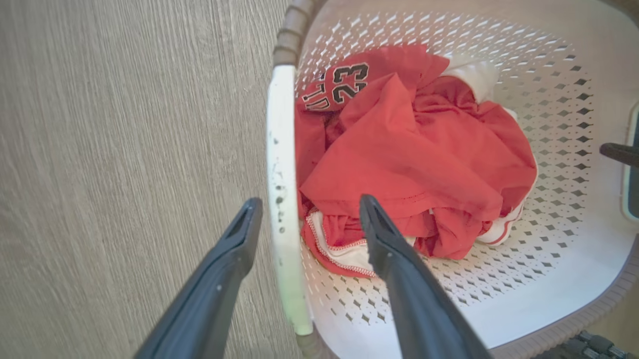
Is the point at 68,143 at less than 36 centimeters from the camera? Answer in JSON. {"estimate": true}
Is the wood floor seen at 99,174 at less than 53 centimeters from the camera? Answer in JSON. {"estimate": true}
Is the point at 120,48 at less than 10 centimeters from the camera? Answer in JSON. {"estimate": false}
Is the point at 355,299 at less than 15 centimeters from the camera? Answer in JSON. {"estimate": false}
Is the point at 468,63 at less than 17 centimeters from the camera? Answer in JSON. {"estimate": false}
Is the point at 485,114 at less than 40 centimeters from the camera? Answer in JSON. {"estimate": true}
